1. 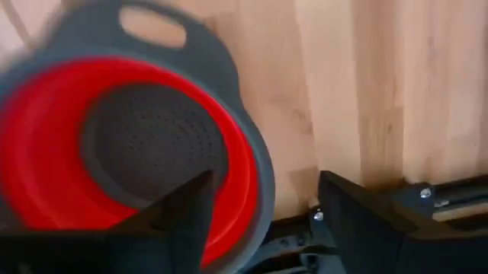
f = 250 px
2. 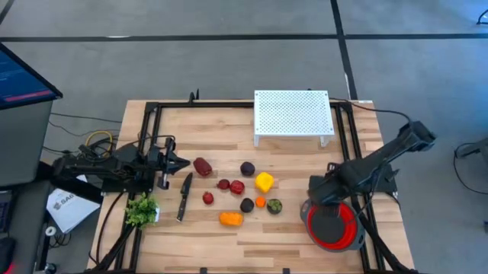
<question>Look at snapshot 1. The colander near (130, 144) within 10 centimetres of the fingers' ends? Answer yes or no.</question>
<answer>no</answer>
